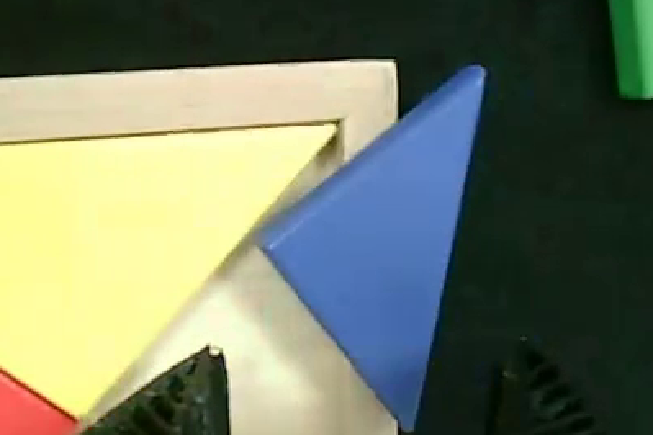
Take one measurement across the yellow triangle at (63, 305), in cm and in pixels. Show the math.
Real span ≈ 5.3 cm
Opposite edges: (53, 142), (71, 415)
Apparent span = √((71 − 53)² + (415 − 142)²) = 274 px
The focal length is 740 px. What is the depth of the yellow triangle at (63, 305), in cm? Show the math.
Distance from the camera = focal length × real span / apparent span = 740 × 5.3 / 274 = 14.3 cm
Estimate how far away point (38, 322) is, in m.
0.141
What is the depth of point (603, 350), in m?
0.180
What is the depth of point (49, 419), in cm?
14.5
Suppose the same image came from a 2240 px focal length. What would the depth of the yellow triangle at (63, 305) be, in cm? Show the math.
Distance from the camera = focal length × real span / apparent span = 2240 × 5.3 / 274 = 43.3 cm
